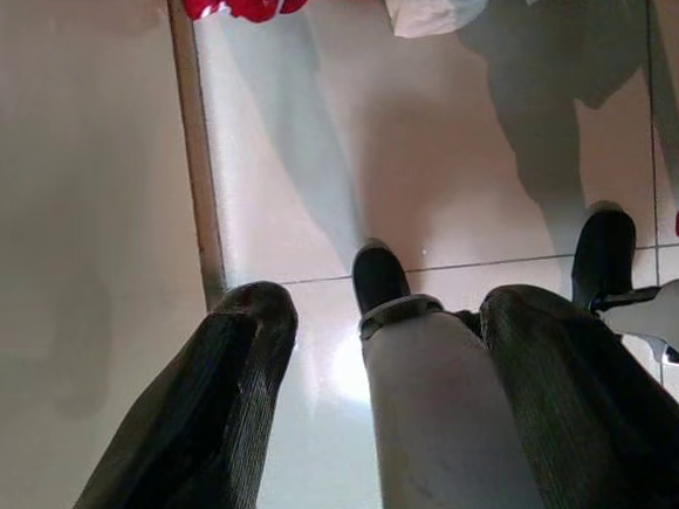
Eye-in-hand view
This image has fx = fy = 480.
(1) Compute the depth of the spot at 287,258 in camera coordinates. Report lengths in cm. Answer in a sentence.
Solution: The depth of the spot at 287,258 is 62.1 cm.
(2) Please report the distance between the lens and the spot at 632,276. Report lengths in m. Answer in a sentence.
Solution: The distance between the lens and the spot at 632,276 is 0.600 m.
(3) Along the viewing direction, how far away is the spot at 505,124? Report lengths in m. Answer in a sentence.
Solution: From where the picture was taken, the spot at 505,124 is about 0.577 m away.
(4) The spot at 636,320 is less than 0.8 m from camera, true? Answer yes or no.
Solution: Yes
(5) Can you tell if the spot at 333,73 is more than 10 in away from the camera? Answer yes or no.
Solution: Yes
